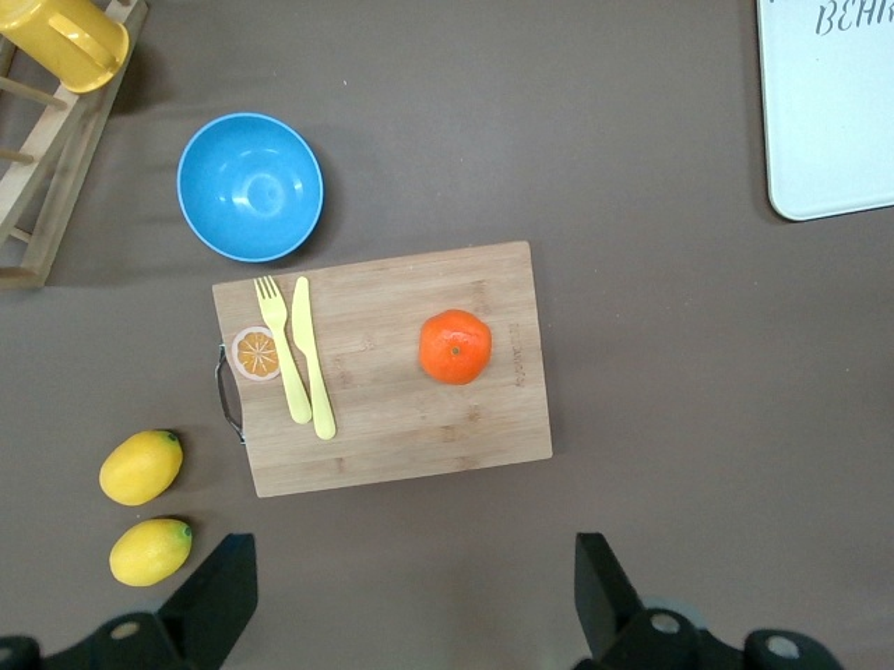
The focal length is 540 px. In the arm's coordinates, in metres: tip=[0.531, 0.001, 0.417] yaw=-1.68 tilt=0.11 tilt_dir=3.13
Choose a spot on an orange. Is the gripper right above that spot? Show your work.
Orange: at (454, 338)
Spot straight below the gripper: (436, 331)
Offset right in the picture ≈ 0.018 m
Offset up in the picture ≈ -0.006 m
Picture right, in the arm's axes = (cos(yaw), sin(yaw)) = (cos(-1.68), sin(-1.68)) = (-0.109, -0.994)
Picture up, in the arm's axes = (-sin(yaw), cos(yaw)) = (0.994, -0.109)
Move = offset right · picture right + offset up · picture up = 0.018 · (-0.109, -0.994) + (-0.006) · (0.994, -0.109) = (-0.008, -0.017) m
New position = tip + move = (0.531, 0.001) + (-0.008, -0.017) = (0.523, -0.016) m
Length of the move = √((-0.008)² + (-0.017)²) = 0.019 m
Lined up (within 0.02 m)? 0.019 < 0.02, so yes
